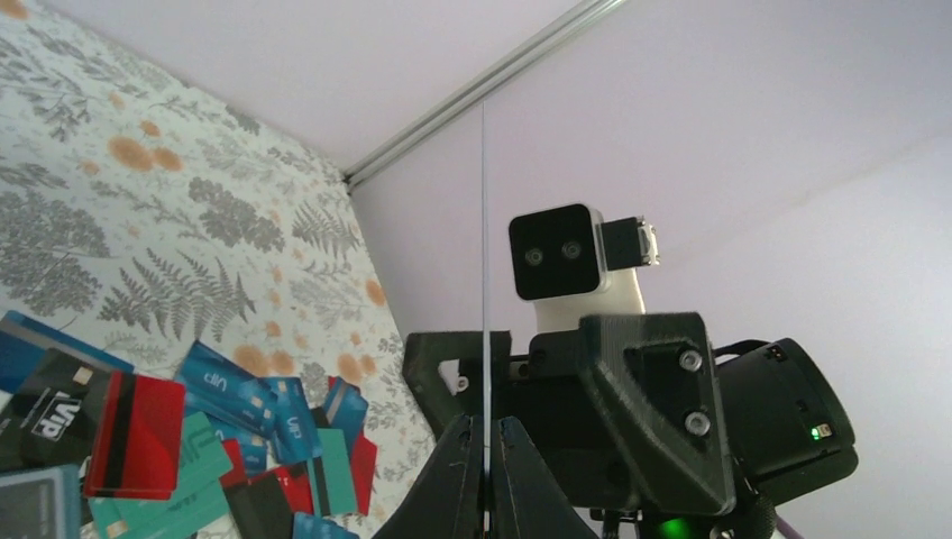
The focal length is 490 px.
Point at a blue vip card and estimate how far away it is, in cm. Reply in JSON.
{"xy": [239, 399], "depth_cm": 43.6}
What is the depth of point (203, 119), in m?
0.600
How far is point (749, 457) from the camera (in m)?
0.219
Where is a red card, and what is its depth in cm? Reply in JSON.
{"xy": [134, 465], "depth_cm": 33.3}
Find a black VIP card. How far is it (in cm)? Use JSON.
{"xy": [51, 414], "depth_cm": 31.0}
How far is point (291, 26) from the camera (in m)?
0.603
